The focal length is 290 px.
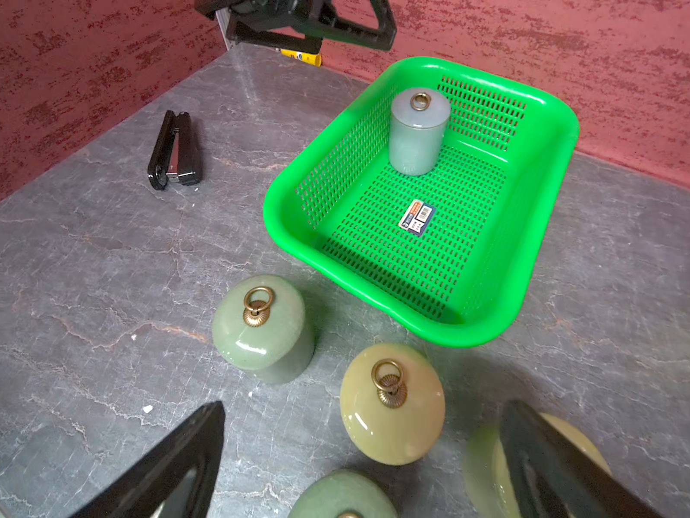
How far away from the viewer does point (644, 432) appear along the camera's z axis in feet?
0.90

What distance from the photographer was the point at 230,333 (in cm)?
24.5

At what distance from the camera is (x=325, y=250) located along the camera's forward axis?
1.261 ft

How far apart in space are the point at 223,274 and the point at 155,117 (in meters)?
0.36

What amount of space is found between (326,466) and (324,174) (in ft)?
0.96

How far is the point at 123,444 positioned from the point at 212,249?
8.28 inches

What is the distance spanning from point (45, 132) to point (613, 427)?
34.78 inches

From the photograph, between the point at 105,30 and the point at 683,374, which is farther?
the point at 105,30

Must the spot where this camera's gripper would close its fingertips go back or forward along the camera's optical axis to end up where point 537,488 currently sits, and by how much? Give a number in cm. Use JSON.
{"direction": "back", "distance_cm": 2.2}

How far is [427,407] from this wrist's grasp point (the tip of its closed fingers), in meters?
0.14

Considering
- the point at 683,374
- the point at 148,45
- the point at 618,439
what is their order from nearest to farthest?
the point at 618,439
the point at 683,374
the point at 148,45

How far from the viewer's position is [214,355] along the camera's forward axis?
329mm

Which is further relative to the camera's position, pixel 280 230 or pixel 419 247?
pixel 419 247

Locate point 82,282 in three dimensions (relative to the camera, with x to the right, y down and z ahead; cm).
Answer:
(-33.0, 2.8, 38.0)

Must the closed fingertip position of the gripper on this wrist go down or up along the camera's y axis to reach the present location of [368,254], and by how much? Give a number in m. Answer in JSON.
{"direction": "up", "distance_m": 0.056}

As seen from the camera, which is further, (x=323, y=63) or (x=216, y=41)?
(x=216, y=41)

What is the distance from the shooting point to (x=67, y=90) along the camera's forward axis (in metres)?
0.52

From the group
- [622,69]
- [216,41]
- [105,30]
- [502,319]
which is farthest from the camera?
[216,41]

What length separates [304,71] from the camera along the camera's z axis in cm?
60.6

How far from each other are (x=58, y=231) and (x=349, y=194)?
41.0cm

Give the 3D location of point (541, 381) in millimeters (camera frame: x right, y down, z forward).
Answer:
(207, 121, 299)

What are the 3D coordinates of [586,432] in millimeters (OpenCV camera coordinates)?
(236, 158, 276)

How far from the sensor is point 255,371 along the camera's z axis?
0.24 m

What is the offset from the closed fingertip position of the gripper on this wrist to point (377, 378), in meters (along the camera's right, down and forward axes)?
(0.020, 0.034, 0.123)

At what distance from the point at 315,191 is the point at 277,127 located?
227 millimetres

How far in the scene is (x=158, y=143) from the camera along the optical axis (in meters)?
0.45

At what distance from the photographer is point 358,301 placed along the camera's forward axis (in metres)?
0.35
